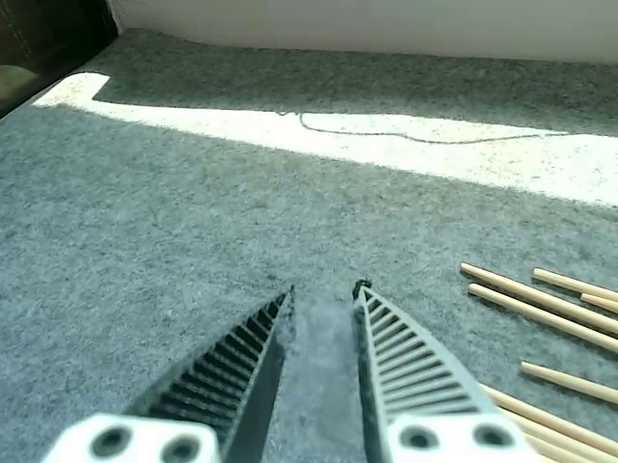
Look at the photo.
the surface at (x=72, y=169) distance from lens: 365 mm
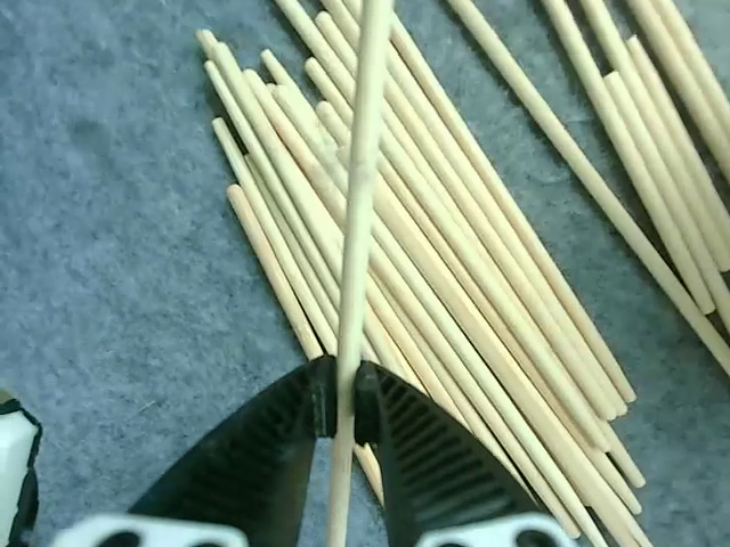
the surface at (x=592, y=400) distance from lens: 177 mm
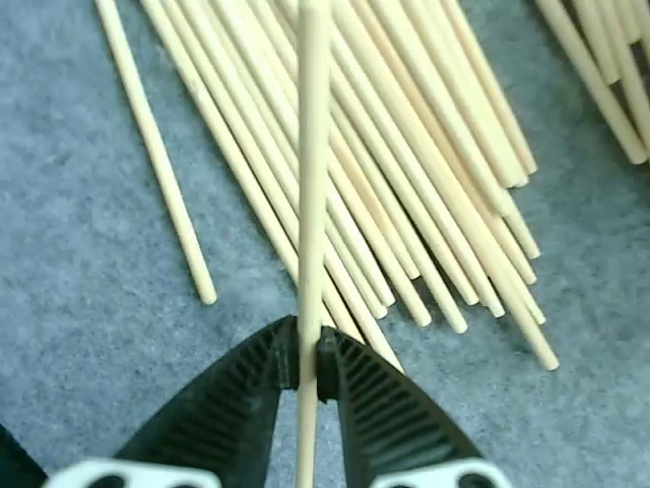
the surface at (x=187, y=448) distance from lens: 81 mm
